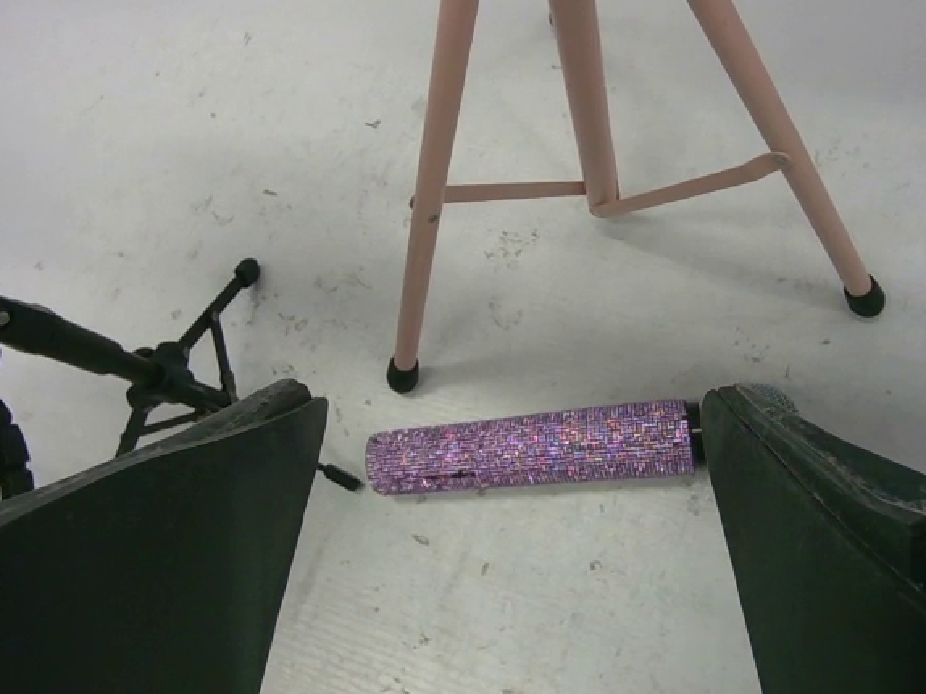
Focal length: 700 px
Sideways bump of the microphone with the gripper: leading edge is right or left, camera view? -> Right
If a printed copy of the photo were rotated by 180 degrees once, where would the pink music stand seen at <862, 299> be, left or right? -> Left
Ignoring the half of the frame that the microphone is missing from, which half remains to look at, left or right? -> Right
